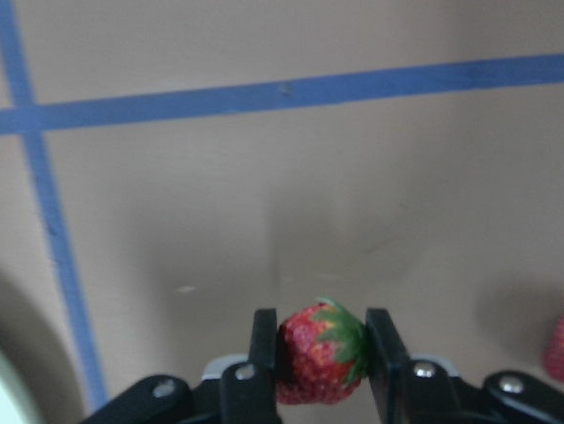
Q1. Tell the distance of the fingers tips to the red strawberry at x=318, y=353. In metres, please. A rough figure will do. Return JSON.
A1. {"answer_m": 0.02}

